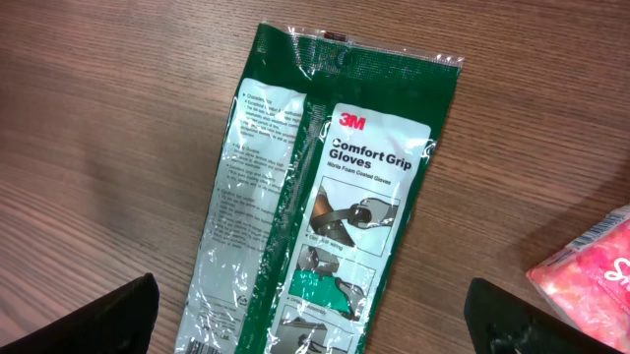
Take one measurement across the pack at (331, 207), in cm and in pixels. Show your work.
True span ≈ 13.7 cm
Opposite edges: (215, 181), (405, 225)
Span in the image = sqrt((405 - 215)^2 + (225 - 181)^2) = 195 px
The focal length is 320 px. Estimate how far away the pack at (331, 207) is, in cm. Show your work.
Depth = focal length * true span / span in the image = 320 * 13.7 / 195 = 22.5 cm
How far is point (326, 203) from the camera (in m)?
0.21
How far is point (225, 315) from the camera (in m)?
0.24
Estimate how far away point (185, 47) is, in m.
0.25
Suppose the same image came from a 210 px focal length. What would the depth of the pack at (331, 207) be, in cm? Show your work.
Depth = focal length * true span / span in the image = 210 * 13.7 / 195 = 14.8 cm
